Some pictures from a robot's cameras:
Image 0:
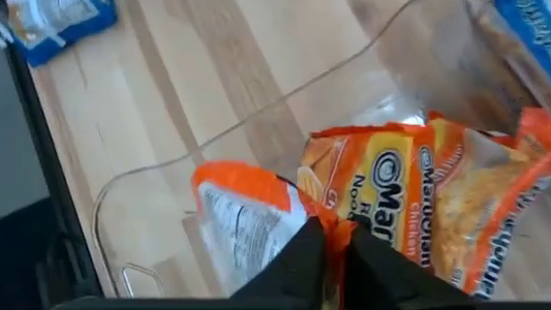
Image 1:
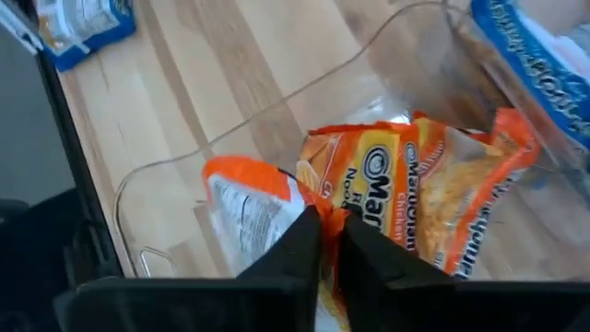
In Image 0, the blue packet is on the left.
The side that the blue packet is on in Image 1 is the left.
